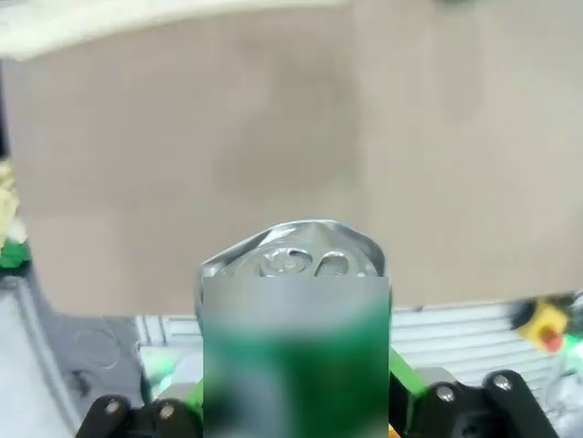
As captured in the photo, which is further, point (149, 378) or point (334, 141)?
point (149, 378)

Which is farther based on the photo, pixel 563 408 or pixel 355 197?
pixel 563 408

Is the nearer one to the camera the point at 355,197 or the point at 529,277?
the point at 355,197

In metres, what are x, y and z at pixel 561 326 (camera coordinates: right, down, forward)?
(0.487, 0.186, 0.592)

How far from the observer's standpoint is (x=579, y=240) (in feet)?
1.504

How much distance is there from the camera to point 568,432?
787 mm

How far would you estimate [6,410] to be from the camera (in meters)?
1.213

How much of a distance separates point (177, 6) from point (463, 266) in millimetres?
429

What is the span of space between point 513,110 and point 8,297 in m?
1.838

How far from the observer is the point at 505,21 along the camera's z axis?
14.49 inches

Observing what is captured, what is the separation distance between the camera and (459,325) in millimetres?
657

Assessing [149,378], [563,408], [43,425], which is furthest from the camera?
[43,425]

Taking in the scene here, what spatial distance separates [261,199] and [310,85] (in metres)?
0.132

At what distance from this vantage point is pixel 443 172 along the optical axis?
0.427m

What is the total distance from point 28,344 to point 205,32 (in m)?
1.749

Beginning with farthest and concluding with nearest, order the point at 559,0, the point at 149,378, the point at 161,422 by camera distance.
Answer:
the point at 149,378 > the point at 559,0 > the point at 161,422

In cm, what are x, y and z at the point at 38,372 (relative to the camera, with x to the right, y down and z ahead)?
(-119.0, 71.1, 153.0)

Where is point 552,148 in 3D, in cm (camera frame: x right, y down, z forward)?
(31.9, -9.0, 41.7)

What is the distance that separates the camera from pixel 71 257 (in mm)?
450

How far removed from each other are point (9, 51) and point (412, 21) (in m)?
0.420

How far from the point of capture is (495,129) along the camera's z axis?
1.346ft

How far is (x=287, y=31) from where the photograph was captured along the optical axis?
0.375 meters

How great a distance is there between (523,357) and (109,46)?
2.844 feet
